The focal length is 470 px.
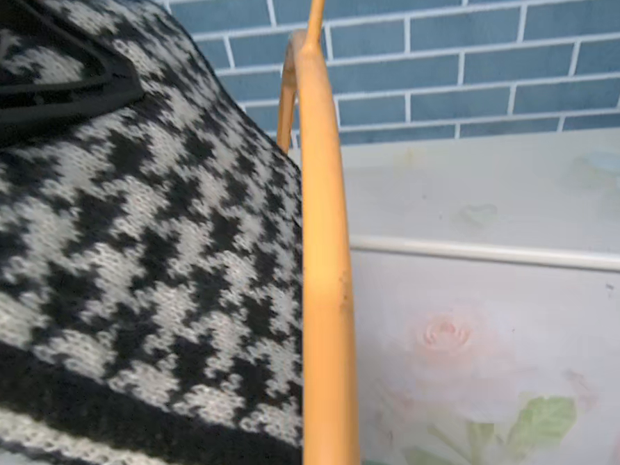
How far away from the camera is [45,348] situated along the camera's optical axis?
122mm

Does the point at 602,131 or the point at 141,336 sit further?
the point at 602,131

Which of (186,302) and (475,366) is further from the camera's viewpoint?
(475,366)

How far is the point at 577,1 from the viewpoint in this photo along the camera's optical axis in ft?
1.710

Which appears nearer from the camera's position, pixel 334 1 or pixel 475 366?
pixel 475 366

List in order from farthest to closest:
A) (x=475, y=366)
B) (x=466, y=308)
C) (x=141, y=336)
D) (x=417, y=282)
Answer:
(x=417, y=282), (x=466, y=308), (x=475, y=366), (x=141, y=336)

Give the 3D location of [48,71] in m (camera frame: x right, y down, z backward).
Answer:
(-0.083, -0.047, -0.156)

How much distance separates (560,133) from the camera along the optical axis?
572 mm

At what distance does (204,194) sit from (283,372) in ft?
0.242

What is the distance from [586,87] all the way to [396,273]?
0.349 meters

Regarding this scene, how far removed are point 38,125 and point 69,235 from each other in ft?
0.107

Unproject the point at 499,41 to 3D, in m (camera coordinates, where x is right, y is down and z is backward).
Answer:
(0.220, -0.203, -0.556)

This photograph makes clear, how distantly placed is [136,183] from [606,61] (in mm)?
581

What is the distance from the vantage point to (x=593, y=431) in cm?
29.0

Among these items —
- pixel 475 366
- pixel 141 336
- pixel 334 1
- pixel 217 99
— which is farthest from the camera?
pixel 334 1

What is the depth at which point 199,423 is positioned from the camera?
0.466 feet

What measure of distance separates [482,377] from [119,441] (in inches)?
10.88

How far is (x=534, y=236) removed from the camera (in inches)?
17.38

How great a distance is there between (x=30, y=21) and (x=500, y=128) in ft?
1.891

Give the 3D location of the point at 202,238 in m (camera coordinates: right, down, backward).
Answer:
(-0.041, 0.003, -0.182)

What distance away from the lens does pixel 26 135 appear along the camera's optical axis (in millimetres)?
145

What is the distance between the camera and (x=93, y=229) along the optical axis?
0.147 m

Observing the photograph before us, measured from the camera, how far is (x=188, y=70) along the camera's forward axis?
0.221 m
